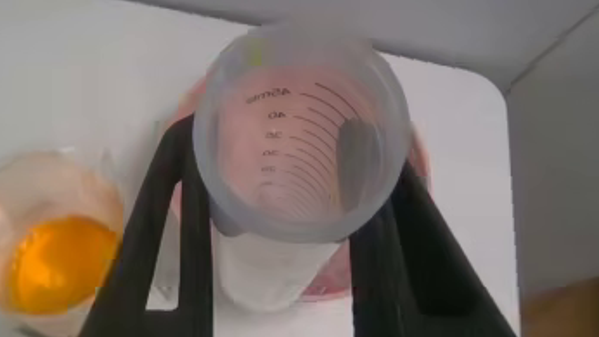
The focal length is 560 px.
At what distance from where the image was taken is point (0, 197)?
25.7 centimetres

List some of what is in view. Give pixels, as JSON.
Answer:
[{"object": "clear tube", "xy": [277, 260]}]

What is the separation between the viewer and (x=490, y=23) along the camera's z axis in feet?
1.372

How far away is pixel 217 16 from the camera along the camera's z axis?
0.424 m

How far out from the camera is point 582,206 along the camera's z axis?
698 mm

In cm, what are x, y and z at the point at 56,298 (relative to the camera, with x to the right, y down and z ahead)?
(-14.2, 7.6, 31.5)

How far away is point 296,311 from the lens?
35.2 centimetres

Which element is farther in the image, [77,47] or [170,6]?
[170,6]

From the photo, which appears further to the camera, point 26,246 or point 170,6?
point 170,6

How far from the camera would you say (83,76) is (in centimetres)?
37.7

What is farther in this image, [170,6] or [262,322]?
[170,6]

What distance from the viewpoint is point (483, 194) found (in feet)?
1.380

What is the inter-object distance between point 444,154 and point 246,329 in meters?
0.193

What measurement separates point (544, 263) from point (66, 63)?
0.781 metres

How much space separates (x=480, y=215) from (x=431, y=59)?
130 millimetres

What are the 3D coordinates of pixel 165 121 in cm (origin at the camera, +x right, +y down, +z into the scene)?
(-9.3, -3.2, 37.9)

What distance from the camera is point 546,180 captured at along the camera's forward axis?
644 millimetres

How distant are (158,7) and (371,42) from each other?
0.166 meters
